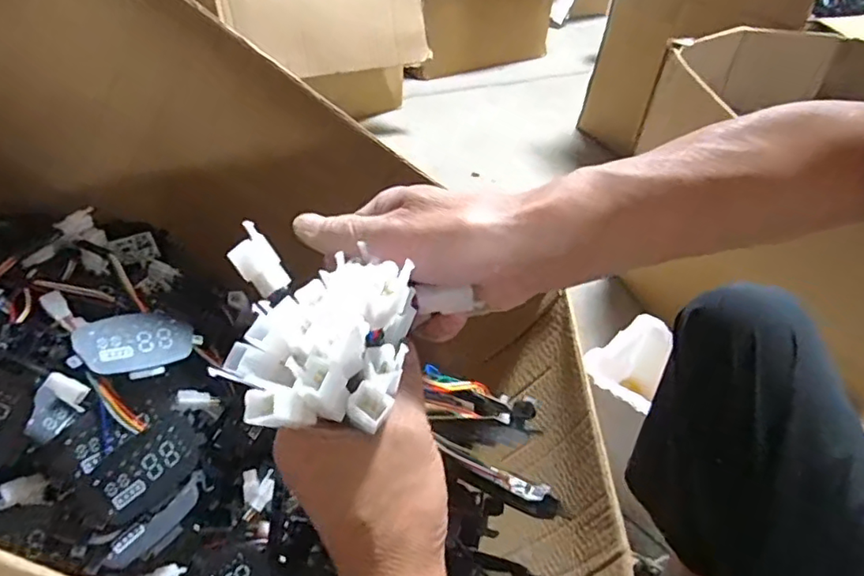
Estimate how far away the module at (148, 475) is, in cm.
53.8
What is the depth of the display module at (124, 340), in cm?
55.5
